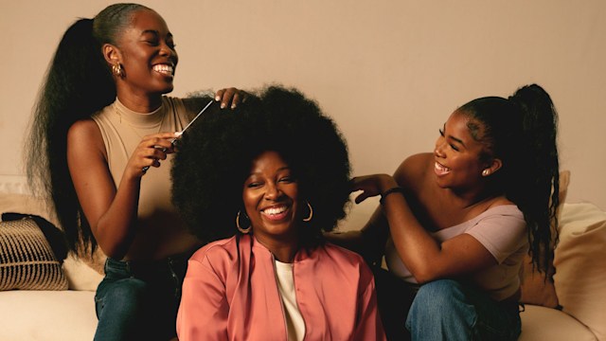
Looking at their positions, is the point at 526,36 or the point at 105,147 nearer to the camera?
the point at 105,147

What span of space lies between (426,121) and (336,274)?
120 centimetres

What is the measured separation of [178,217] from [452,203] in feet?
2.50

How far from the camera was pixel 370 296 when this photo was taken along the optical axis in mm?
1496

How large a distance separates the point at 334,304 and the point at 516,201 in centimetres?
57

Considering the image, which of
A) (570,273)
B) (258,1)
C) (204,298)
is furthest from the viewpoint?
(258,1)

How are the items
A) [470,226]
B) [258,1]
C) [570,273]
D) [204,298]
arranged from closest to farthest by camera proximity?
[204,298]
[470,226]
[570,273]
[258,1]

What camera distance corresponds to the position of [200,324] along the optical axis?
134 centimetres

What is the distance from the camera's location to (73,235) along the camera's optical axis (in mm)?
1885

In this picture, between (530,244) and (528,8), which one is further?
(528,8)

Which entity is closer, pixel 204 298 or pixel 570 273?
pixel 204 298

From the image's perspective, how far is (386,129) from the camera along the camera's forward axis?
8.26 ft

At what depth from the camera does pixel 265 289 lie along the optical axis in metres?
1.42

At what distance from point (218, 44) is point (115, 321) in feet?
4.51

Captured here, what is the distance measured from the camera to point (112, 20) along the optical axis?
67.0 inches

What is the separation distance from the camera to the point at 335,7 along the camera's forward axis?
8.14 ft

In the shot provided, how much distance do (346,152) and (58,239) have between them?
1.18 metres

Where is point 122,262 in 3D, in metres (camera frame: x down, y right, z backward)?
(0.25, -0.49, -1.69)

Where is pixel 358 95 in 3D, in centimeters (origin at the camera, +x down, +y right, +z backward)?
(-31, 22, -249)

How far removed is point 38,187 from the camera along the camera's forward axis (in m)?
2.07

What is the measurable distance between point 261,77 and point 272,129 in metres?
1.09

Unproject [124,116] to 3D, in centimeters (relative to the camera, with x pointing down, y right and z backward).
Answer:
(-15, -50, -172)

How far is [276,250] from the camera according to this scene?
150cm
